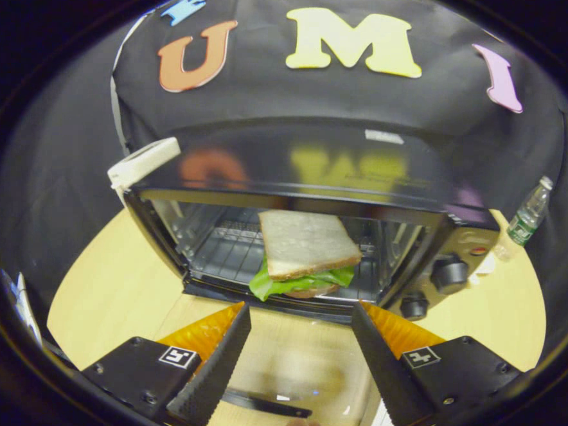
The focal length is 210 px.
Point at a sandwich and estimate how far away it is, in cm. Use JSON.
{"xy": [311, 250], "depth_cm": 23.3}
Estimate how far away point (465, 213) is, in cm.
11.0
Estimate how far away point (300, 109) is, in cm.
46.4
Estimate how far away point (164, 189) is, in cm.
15.0
